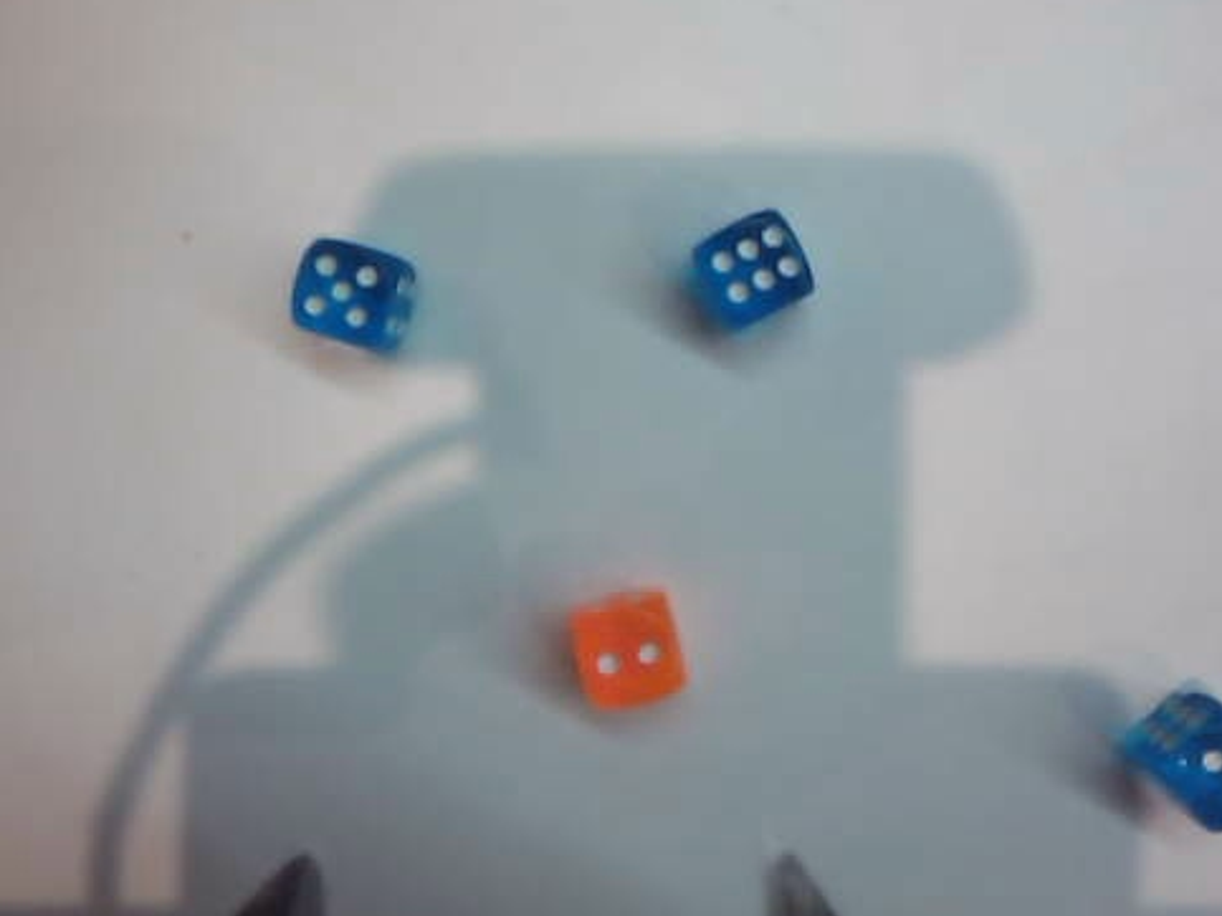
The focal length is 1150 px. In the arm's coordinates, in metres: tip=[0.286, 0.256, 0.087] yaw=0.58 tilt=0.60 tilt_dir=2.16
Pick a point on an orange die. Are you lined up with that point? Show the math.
Orange die: pixel (626, 643)
Spot straight below the gripper: (591, 722)
Offset right in the picture ≈ 0.005 m
Offset up in the picture ≈ 0.011 m
Picture right, in the arm's axes = (cos(yaw), sin(yaw)) = (cos(0.58), sin(0.58)) = (0.836, 0.548)
Picture up, in the arm's axes = (-sin(yaw), cos(yaw)) = (-0.548, 0.836)
Move = offset right · picture right + offset up · picture up = 0.005 · (0.836, 0.548) + 0.011 · (-0.548, 0.836) = (-0.002, 0.012) m
Target = tip + move = (0.286, 0.256) + (-0.002, 0.012) = (0.284, 0.268) m
Distance to move = √((-0.002)² + 0.012²) = 0.012 m
Lined up (within 0.02 m)? 0.012 < 0.02, so yes
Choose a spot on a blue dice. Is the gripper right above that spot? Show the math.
Blue dice: pixel (1192, 745)
Spot straight below the gripper: (591, 722)
Offset right in the picture ≈ 0.071 m
Offset up in the picture ≈ 0.000 m
Picture right, in the arm's axes = (cos(yaw), sin(yaw)) = (cos(0.58), sin(0.58)) = (0.836, 0.548)
Picture up, in the arm's axes = (-sin(yaw), cos(yaw)) = (-0.548, 0.836)
Move = offset right · picture right + offset up · picture up = 0.071 · (0.836, 0.548) + 0.000 · (-0.548, 0.836) = (0.059, 0.039) m
Target = tip + move = (0.286, 0.256) + (0.059, 0.039) = (0.345, 0.295) m
Distance to move = √(0.059² + 0.039²) = 0.071 m
Lined up (within 0.02 m)? 0.071 ≥ 0.02, so no
